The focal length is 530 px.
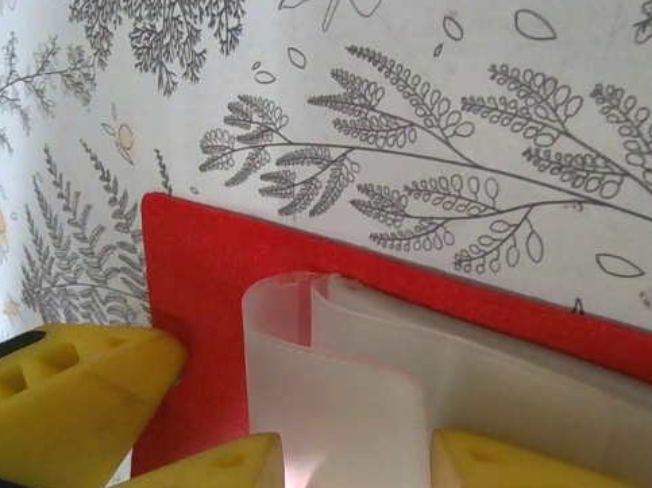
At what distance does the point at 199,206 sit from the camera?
5.43 inches

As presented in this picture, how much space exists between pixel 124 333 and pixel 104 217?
45 millimetres

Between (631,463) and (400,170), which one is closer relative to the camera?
(631,463)

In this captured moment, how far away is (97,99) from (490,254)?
5.08 inches

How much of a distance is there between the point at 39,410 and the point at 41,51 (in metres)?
0.12

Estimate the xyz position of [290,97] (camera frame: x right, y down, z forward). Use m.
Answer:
(-0.007, -0.030, 0.110)

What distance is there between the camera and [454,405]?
93 mm

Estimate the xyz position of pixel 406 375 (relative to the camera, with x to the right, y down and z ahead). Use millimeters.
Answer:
(15, 25, 98)

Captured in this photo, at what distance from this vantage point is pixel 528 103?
0.08 m

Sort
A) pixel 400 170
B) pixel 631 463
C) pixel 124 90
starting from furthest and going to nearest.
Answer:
1. pixel 124 90
2. pixel 400 170
3. pixel 631 463

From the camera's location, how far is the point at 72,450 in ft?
0.48

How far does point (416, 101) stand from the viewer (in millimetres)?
91

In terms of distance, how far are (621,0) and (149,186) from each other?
0.409 feet

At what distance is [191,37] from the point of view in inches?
5.00

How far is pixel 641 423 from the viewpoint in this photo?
0.234ft

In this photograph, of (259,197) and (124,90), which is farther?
(124,90)

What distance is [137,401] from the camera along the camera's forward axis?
0.15m

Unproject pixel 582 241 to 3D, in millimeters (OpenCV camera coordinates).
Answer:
(38, 0, 77)

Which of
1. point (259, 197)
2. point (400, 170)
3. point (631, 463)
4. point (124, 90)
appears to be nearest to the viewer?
point (631, 463)

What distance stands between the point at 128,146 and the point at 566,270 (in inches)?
4.93

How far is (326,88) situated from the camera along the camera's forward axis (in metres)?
0.10

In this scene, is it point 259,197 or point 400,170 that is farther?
point 259,197

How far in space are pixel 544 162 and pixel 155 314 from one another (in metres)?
0.13
